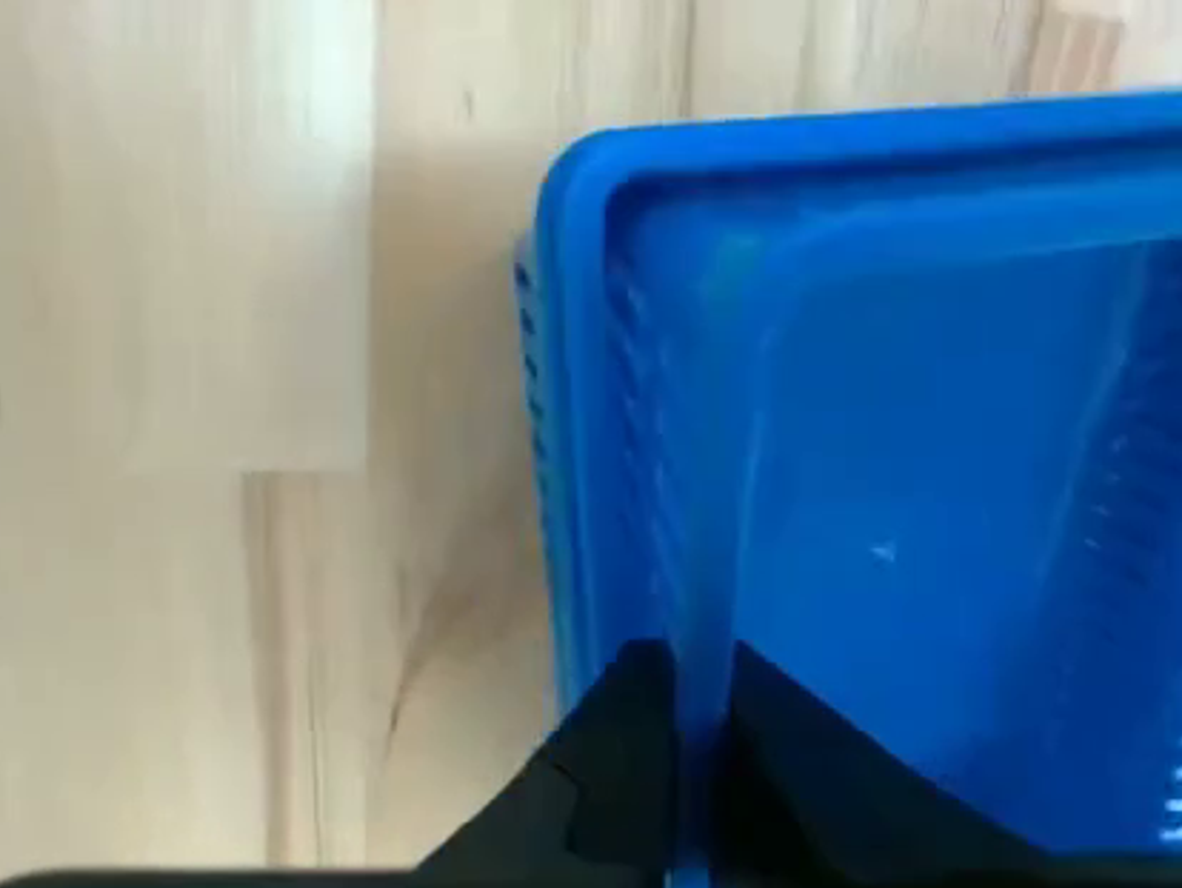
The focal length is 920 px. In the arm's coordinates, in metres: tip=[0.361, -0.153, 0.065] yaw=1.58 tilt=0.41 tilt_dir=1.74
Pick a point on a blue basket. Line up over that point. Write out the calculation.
Blue basket: at (1006, 375)
Going straight down, the gripper lands at: (480, 512)
Offset right in the picture: about 0.082 m
Offset up in the picture: about 0.027 m
Picture right, in the arm's axes = (cos(yaw), sin(yaw)) = (cos(1.58), sin(1.58)) = (-0.009, 1.000)
Picture up, in the arm's axes = (-sin(yaw), cos(yaw)) = (-1.000, -0.009)
Move = offset right * picture right + offset up * picture up = 0.082 * (-0.009, 1.000) + 0.027 * (-1.000, -0.009) = (-0.028, 0.082) m
Target = tip + move = (0.361, -0.153) + (-0.028, 0.082) = (0.333, -0.071) m
Length of the move = sqrt((-0.028)^2 + 0.082^2) = 0.087 m
Lined up before the move (within 0.02 m)? 0.087 >= 0.02, so no
